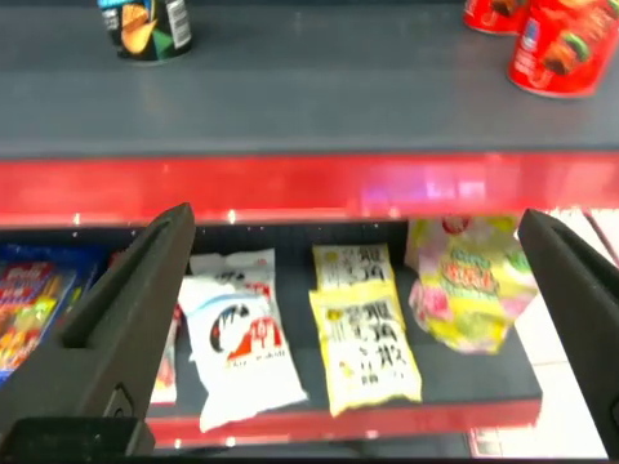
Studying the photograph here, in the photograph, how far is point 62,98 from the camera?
32.1 cm

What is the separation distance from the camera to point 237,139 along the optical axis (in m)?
0.270

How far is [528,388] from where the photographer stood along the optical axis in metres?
0.567

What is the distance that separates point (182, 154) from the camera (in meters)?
0.262

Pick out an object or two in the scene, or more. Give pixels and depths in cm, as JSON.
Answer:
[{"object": "dark canister", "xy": [147, 26], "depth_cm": 34.2}]

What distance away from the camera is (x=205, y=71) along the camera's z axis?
35.2 cm

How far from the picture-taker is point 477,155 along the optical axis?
0.262 meters

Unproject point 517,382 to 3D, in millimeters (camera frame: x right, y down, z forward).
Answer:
(291, 210, 573)

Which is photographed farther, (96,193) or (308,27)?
(308,27)

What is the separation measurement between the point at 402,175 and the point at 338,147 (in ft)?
0.145

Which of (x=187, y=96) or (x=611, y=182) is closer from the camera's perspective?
(x=611, y=182)

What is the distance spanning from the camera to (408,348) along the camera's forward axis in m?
0.592

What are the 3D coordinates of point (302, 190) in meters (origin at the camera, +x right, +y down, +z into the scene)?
(-0.004, -0.026, 0.267)

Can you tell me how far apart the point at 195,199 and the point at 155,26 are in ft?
0.557

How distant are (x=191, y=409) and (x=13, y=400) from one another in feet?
1.744

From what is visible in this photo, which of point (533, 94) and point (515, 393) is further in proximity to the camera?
point (515, 393)

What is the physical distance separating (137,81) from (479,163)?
26.4cm

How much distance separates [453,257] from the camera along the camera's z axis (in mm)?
545
